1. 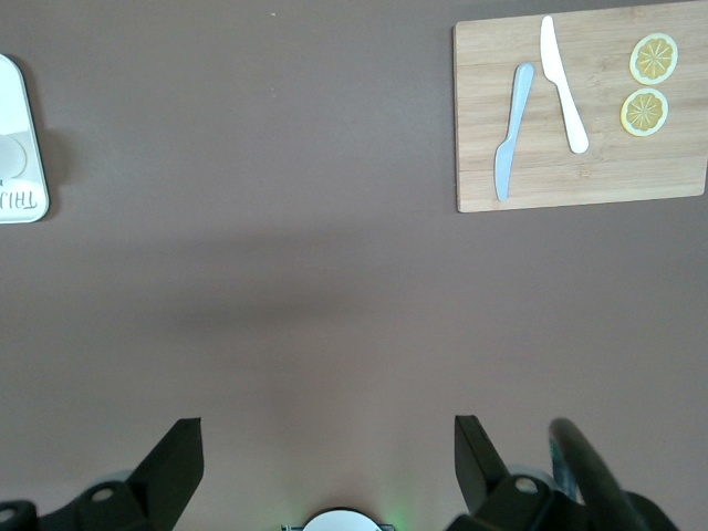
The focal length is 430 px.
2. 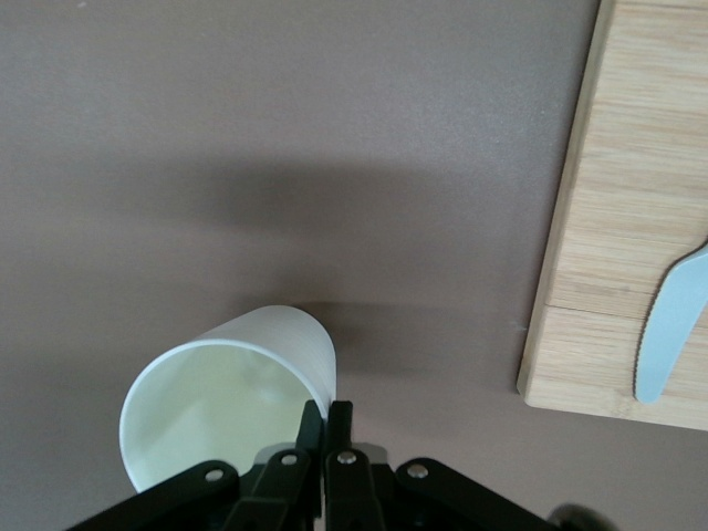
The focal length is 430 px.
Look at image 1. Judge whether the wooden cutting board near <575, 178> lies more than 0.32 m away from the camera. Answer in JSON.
{"value": true}
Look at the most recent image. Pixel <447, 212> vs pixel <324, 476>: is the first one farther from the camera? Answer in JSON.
{"value": true}
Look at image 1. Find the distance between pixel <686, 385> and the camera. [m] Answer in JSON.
{"value_m": 0.641}
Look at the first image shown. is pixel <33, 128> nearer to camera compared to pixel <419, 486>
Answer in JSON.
{"value": true}
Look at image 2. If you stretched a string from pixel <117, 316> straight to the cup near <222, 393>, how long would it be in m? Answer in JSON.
{"value_m": 0.081}
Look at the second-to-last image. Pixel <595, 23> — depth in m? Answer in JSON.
{"value_m": 0.527}
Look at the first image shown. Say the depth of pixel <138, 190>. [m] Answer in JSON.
{"value_m": 0.593}
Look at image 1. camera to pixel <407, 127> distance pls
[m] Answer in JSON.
{"value_m": 0.568}
